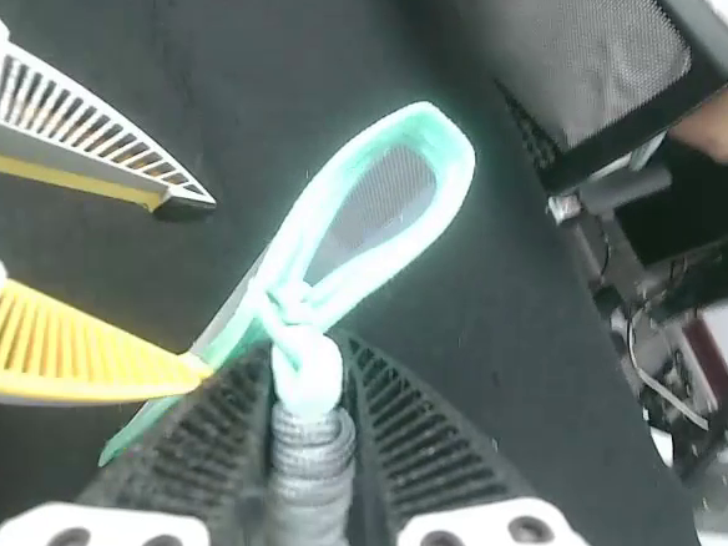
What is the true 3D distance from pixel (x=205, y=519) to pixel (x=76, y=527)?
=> around 1.6 centimeters
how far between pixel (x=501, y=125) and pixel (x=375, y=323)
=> around 25.6 centimeters
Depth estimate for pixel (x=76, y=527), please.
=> around 7.4 centimeters
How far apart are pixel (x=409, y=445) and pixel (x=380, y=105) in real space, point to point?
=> around 42.0 centimeters
